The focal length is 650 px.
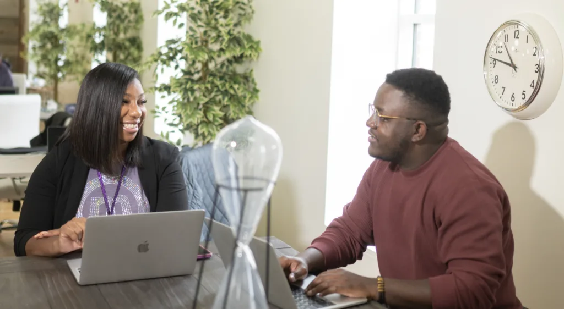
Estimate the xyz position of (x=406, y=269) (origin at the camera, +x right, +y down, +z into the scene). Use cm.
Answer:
(37, 34, 192)

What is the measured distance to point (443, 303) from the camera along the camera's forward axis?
5.46 feet

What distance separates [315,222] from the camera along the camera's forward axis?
3.62 metres

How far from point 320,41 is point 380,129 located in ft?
5.62

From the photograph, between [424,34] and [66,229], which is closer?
[66,229]

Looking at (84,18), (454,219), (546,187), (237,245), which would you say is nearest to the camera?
(237,245)

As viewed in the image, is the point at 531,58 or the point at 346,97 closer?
the point at 531,58

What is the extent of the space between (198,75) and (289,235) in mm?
1456

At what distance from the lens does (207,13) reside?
13.9 feet

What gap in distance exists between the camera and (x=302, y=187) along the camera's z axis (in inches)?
148

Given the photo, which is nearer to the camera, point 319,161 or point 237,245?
point 237,245

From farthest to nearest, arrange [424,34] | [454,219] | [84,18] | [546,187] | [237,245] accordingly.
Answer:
[84,18] > [424,34] > [546,187] > [454,219] > [237,245]

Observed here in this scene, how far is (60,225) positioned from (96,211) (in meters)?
0.13

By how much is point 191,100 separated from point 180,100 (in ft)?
0.50

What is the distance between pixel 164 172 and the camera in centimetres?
244

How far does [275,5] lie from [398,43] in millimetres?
994

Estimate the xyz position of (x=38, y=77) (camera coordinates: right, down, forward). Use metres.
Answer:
(-3.59, -1.14, 9.56)

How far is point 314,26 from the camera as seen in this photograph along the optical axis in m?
3.58

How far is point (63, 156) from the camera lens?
7.48ft

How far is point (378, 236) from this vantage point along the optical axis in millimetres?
2035

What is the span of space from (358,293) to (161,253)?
0.55 metres

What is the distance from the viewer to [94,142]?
2.30 metres

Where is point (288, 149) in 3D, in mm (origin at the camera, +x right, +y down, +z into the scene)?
(41, -31, 3898)
